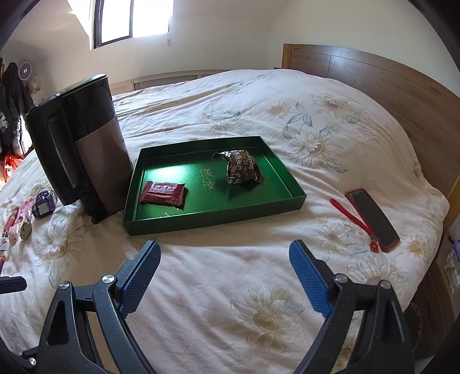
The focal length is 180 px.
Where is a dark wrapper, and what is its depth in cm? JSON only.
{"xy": [243, 169], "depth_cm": 32.8}
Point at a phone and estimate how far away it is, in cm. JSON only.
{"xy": [373, 216], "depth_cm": 27.3}
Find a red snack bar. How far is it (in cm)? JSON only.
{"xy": [155, 192], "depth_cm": 30.2}
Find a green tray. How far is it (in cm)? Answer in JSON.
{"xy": [213, 201], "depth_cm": 30.8}
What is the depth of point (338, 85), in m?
0.551
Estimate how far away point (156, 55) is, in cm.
138.3
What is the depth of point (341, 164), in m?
0.349
